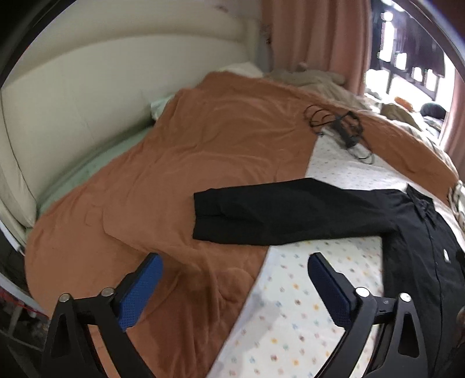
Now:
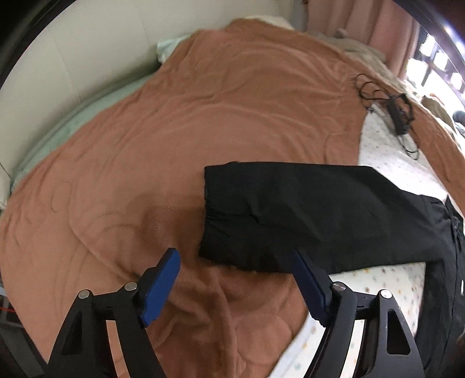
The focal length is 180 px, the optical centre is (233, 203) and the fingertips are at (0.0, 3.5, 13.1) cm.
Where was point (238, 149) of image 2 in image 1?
[214, 181]
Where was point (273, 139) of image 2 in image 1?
[238, 172]
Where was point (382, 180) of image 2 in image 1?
[321, 185]
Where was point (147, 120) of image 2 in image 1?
[153, 166]
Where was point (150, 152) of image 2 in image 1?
[158, 187]
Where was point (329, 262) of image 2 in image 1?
[274, 237]
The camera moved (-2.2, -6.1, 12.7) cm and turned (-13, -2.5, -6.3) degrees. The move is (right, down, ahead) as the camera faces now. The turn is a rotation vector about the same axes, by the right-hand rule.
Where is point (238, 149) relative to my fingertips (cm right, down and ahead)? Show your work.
In image 1: (214, 181)
Lens distortion: too large to triangulate
Depth ≈ 23.2 cm
Right of the camera = (x - centre x) · depth / focal length = (238 - 233) · 23.2 / 180 = 0.6 cm
Down from the camera = (y - centre y) · depth / focal length = (149 - 203) · 23.2 / 180 = -7.0 cm
Offset = (right, down, depth) - fingertips = (0.6, -7.0, 23.2) - (0.0, 3.5, 13.1) = (0.6, -10.5, 10.1) cm
If I closed now, would that point be between the fingertips? no
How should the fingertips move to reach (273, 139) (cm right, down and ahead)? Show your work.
In image 1: (238, 172)
Lens distortion: too large to triangulate
Depth ≈ 25.4 cm
Right of the camera ≈ 6.0 cm
Down from the camera ≈ -9.6 cm
Offset = (right, down, depth) - fingertips = (6.0, -9.6, 25.4) - (0.0, 3.5, 13.1) = (6.0, -13.1, 12.3) cm
If I closed now, would that point be between the fingertips? no
